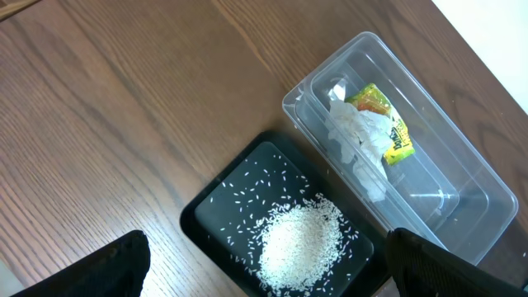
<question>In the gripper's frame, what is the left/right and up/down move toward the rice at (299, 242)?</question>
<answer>right by 5.0 cm, down by 23.0 cm</answer>
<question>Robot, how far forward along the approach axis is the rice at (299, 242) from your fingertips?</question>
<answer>22.8 cm</answer>
